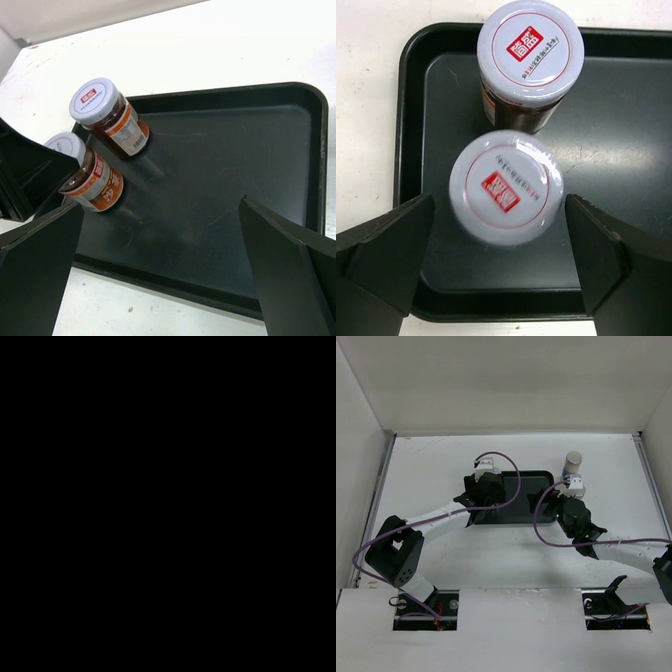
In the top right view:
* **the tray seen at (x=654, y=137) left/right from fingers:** right: 6 in
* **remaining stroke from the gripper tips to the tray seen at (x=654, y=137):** 4 in
